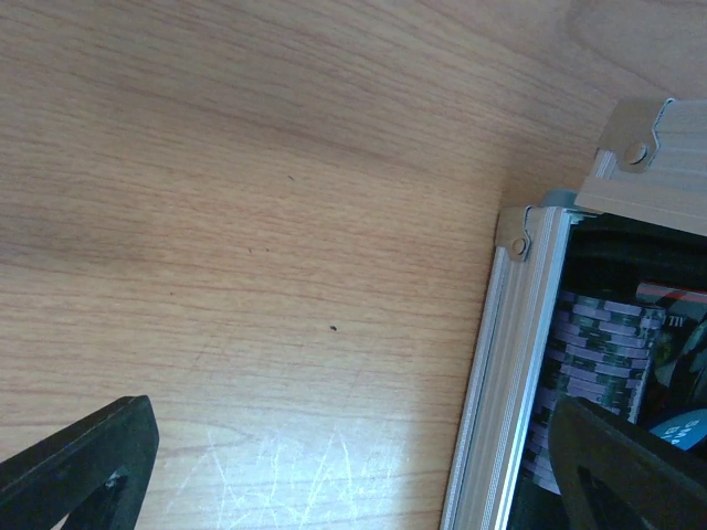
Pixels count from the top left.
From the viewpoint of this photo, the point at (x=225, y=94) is 13 cm away.
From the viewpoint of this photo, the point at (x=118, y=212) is 13 cm away.
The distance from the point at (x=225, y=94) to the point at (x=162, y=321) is 7 cm.
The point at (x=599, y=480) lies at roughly 8 cm from the camera.
